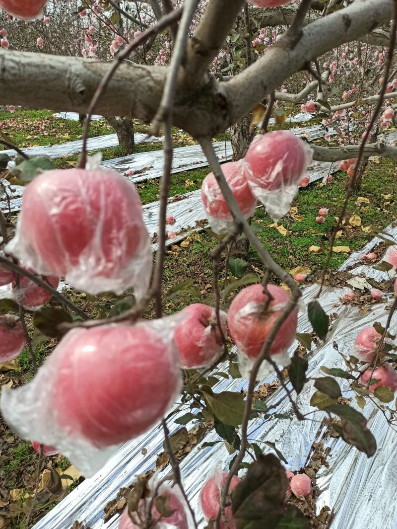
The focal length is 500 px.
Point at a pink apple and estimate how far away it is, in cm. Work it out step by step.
Pixel: (260, 321)
Edge pixels: (255, 284), (270, 354)
Size in the image = sqrt((270 - 255)**2 + (354 - 284)**2) = 72 px
Real size ~ 7.1 cm
Distance = focal length * real size / size in the image = 500 * 7.1 / 72 = 49.3 cm
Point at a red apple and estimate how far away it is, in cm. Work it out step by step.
Pixel: (113, 382)
Edge pixels: (55, 413), (173, 350)
Size in the image = sqrt((173 - 55)**2 + (413 - 350)**2) = 134 px
Real size ~ 9.7 cm
Distance = focal length * real size / size in the image = 500 * 9.7 / 134 = 36.2 cm
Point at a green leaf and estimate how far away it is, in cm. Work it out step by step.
Pixel: (355, 428)
Edge pixels: (336, 404), (373, 454)
Size in the image = sqrt((373 - 336)**2 + (454 - 404)**2) = 62 px
Real size ~ 6.4 cm
Distance = focal length * real size / size in the image = 500 * 6.4 / 62 = 51.6 cm
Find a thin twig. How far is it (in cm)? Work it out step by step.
Pixel: (114, 67)
Edge pixels: (78, 164), (181, 7)
Size in the image = sqrt((181 - 78)**2 + (164 - 7)**2) = 188 px
Real size ~ 13.7 cm
Distance = focal length * real size / size in the image = 500 * 13.7 / 188 = 36.4 cm
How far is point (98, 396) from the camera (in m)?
0.353
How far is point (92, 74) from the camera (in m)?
0.444
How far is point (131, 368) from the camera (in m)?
0.354
